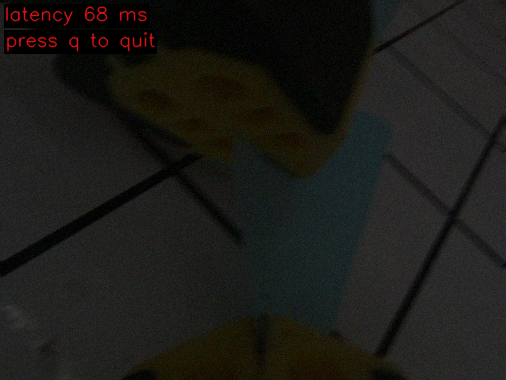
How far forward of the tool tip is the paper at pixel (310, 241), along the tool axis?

0.042m

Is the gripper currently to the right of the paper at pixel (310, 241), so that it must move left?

Nope

